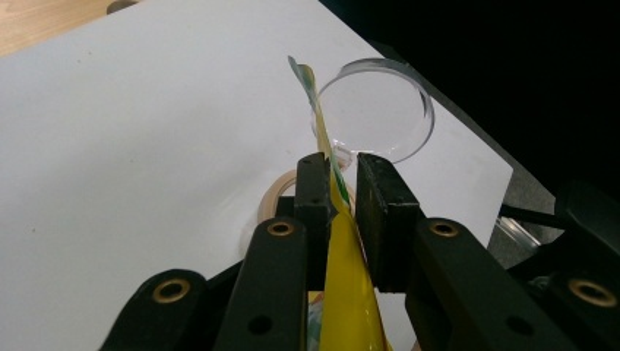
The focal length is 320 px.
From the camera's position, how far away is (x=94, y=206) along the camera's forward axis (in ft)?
0.851

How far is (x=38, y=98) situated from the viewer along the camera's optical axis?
279mm

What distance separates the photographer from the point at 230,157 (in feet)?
1.051

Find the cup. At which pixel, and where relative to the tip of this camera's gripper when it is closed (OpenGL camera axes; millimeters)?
[380,110], offset (37, 49, -96)

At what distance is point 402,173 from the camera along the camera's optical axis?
39.1 cm

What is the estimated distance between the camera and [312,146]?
0.360 metres

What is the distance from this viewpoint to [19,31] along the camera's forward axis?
0.318 metres

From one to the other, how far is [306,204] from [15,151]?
297 millimetres

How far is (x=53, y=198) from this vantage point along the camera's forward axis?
25.2cm

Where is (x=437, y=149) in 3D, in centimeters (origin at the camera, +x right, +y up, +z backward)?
(17.6, 3.4, -43.0)

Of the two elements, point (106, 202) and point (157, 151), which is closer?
point (106, 202)

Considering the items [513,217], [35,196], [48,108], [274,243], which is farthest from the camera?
[513,217]

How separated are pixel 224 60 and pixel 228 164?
134 millimetres

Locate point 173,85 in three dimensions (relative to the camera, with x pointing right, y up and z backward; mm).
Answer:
(-142, 94, -331)

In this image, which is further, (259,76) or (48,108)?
(259,76)

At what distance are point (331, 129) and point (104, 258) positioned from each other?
7.99 inches

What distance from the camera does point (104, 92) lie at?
0.302 m

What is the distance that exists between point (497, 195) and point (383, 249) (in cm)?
42.7
